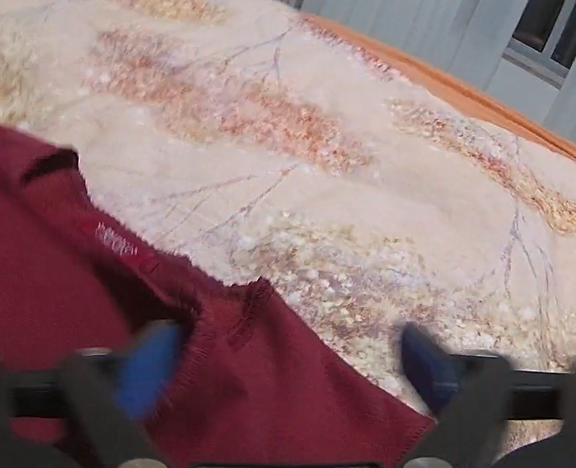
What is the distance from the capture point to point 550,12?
251.0 cm

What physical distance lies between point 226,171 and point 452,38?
7.775 feet

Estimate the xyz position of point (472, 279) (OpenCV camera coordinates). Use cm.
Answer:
(13.3, 3.3, 33.2)

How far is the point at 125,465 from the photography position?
58mm

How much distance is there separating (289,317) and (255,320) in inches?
0.68

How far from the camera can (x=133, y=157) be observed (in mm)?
333

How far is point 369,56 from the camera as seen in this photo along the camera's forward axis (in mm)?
626

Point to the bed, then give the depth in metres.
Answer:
(345,104), 0.511 metres

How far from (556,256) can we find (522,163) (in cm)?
20.9

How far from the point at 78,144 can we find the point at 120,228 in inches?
4.53

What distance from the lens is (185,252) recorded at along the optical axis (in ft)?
0.907

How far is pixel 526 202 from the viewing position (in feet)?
1.539

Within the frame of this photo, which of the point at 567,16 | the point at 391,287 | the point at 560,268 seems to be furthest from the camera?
the point at 567,16

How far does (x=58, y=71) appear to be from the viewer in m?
0.393

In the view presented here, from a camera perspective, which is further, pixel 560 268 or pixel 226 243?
pixel 560 268

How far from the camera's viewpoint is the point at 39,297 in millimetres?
192

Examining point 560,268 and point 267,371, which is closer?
point 267,371

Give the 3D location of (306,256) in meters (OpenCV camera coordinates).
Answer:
(0.011, 0.014, 0.302)
